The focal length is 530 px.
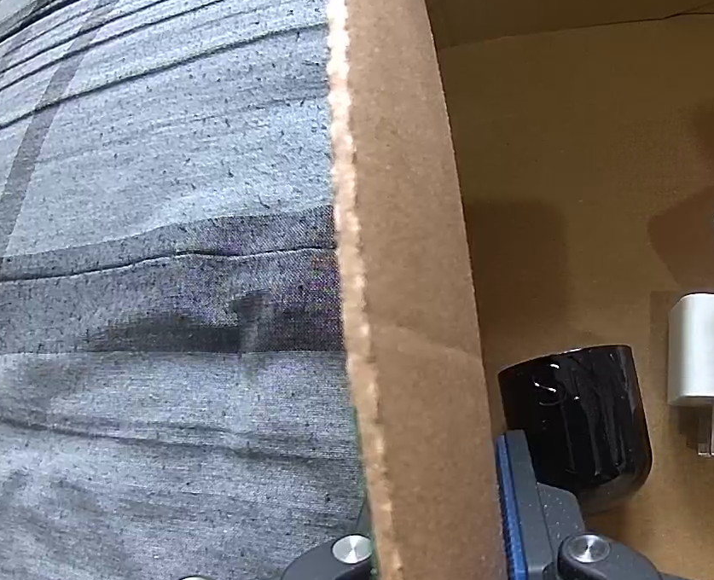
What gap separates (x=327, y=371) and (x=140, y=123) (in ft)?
0.573

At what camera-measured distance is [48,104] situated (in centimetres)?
29.2

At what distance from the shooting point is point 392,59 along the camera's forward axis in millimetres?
88

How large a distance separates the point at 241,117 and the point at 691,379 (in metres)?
0.205

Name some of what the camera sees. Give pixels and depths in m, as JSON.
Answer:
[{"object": "cardboard box", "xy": [387, 234], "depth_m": 0.069}]

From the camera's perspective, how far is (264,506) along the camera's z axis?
0.159m

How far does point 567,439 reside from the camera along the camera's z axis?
11.7 cm

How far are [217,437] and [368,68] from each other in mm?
137

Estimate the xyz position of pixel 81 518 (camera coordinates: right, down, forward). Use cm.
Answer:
(-11.7, 8.8, 17.8)

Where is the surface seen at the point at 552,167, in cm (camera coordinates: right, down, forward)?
(6.7, -4.3, 17.1)

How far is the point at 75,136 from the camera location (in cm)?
26.7

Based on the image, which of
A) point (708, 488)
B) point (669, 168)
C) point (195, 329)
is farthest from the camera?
point (195, 329)

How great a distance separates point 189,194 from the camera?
21.8 cm

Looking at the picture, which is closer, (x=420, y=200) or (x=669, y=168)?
(x=420, y=200)

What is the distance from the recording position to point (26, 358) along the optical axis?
0.216 metres

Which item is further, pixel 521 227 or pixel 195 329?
pixel 195 329

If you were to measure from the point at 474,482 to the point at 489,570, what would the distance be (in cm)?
1.4

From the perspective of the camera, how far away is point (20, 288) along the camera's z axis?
236 mm
